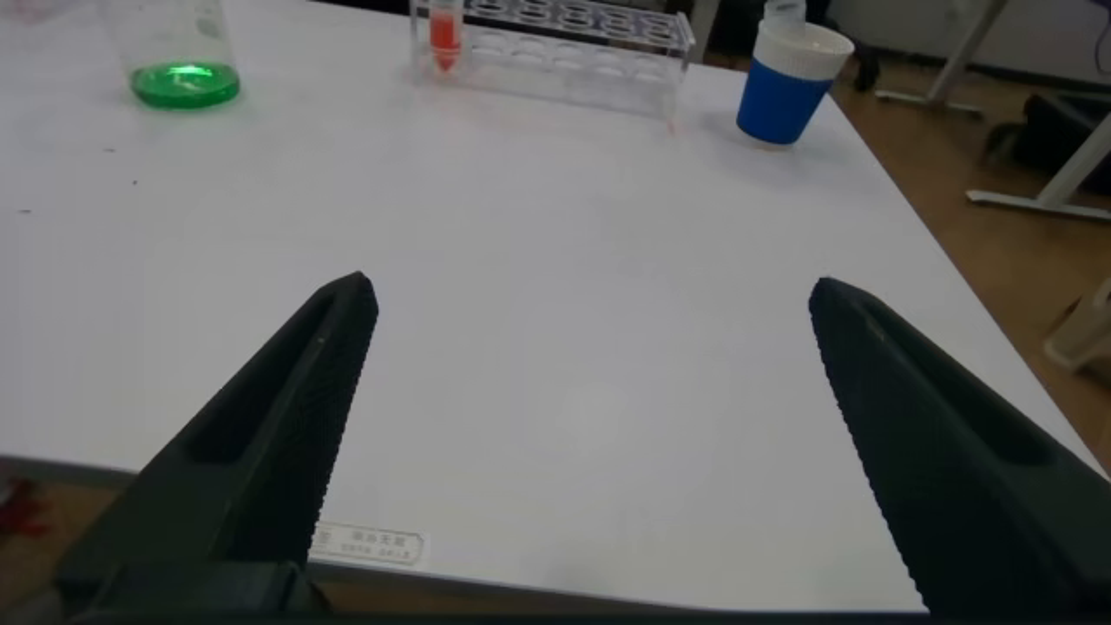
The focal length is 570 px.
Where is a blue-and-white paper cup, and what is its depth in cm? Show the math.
Location: (801, 54)
Endpoints: (749, 73), (825, 91)
Apparent size = √((825 - 749)² + (91 - 73)²) = 78 px
Actual size ≈ 6.4 cm
Depth = focal length × actual size / apparent size = 570 × 6.4 / 78 = 46.8 cm
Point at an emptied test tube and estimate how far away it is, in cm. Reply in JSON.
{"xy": [441, 25], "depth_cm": 48.1}
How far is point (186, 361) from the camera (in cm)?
26.2
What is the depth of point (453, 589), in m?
0.21
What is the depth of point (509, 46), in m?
0.58
